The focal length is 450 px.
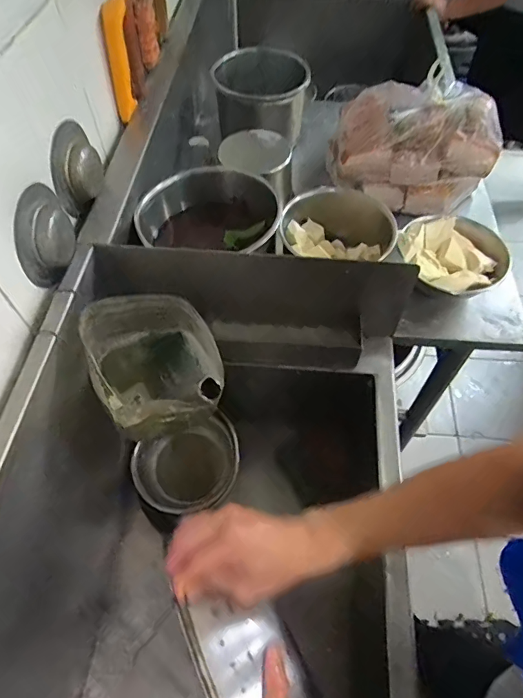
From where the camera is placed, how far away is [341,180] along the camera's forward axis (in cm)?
78.9

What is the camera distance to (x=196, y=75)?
92.9cm

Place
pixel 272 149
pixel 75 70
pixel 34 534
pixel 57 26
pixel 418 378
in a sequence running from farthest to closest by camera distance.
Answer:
pixel 418 378 → pixel 272 149 → pixel 34 534 → pixel 75 70 → pixel 57 26

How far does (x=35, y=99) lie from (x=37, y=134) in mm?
34

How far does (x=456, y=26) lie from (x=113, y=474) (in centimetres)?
182.9

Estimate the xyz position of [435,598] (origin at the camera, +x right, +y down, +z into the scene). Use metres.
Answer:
(0.484, 0.694, 1.255)

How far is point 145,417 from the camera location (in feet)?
1.70

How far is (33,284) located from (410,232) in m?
0.50

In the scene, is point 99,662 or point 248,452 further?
point 248,452

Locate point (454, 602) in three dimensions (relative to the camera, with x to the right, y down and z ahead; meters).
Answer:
(0.531, 0.698, 1.243)

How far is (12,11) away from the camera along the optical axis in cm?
63.1

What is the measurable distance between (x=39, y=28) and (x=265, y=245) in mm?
331

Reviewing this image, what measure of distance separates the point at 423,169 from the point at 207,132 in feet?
1.51

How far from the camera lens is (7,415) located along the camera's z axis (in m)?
0.42

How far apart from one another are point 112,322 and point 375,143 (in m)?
0.49

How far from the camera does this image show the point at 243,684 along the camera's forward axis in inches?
14.32

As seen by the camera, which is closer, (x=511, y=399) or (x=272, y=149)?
(x=272, y=149)

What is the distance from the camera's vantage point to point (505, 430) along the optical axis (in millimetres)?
1643

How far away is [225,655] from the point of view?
1.220ft

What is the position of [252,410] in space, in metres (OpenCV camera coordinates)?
(-0.015, 0.105, 0.766)

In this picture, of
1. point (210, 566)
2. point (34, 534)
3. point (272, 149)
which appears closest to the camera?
point (210, 566)

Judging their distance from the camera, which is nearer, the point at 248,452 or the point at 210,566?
the point at 210,566

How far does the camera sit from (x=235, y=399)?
765 mm
